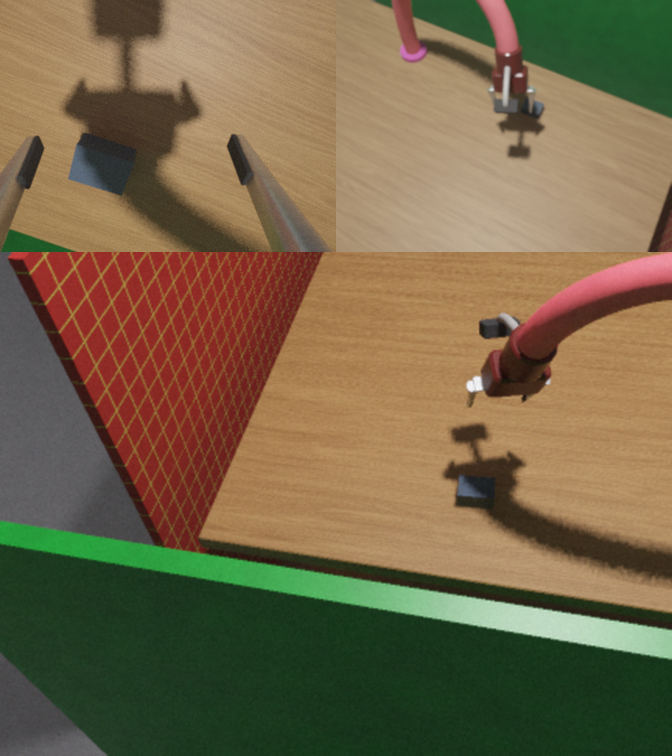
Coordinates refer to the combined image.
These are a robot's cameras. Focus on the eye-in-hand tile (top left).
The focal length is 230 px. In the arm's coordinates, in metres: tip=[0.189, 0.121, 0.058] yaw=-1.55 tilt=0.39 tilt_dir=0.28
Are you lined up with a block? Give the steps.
Block: at (102, 163)
Where the gripper would land: (149, 82)
Offset right in the image ≈ -0.045 m
Offset up in the image ≈ -0.077 m
Image right, in the arm's axes = (cos(yaw), sin(yaw)) = (cos(-1.55), sin(-1.55)) = (0.021, -1.000)
Image up, in the arm's axes = (-sin(yaw), cos(yaw)) = (1.000, 0.021)
Move = offset right · image right + offset up · image up = -0.045 · (0.021, -1.000) + (-0.077) · (1.000, 0.021) = (-0.078, 0.043) m
Goal = tip + move = (0.189, 0.121) + (-0.078, 0.043) = (0.111, 0.164) m
Distance to move = √((-0.078)² + 0.043²) = 0.089 m
Lined up (within 0.02 m)? 0.089 ≥ 0.02, so no
